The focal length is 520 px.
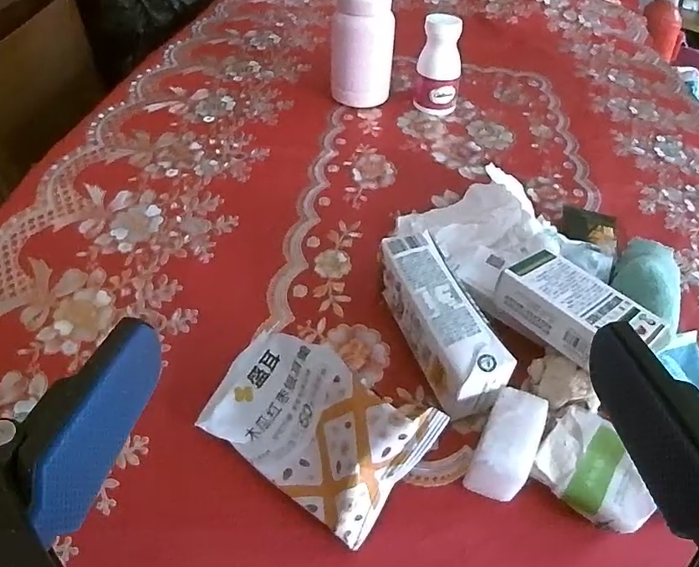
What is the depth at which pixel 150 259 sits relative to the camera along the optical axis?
0.699 ft

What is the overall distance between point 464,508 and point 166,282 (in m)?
0.141

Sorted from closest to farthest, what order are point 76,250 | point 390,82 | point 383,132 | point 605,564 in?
point 605,564
point 76,250
point 383,132
point 390,82

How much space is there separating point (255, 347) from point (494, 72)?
0.875ft

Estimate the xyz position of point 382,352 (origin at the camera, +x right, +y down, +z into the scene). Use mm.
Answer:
(12, 25, 184)

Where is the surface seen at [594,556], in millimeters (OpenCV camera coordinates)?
(71, 87, 129)

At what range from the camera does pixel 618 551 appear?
12.9 cm

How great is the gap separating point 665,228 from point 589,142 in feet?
0.260

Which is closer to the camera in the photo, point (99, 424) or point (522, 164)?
point (99, 424)

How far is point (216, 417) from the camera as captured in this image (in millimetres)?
165

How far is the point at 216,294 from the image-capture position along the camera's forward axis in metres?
0.201

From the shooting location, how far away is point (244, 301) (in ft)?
0.653

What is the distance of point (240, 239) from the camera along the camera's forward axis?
0.222 meters

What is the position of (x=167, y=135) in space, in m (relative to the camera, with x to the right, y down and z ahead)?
(-0.107, -0.082, 0.278)

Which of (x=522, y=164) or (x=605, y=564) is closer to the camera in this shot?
(x=605, y=564)

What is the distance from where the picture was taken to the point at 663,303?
159 mm

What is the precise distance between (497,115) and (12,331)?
0.287 meters

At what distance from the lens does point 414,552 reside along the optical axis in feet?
0.446

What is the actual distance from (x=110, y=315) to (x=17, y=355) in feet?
0.145

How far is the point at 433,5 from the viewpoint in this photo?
0.430 meters

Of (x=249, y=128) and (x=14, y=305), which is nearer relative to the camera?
(x=14, y=305)

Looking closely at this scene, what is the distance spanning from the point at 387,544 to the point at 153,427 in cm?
8.3

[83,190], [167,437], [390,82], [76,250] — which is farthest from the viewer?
[390,82]
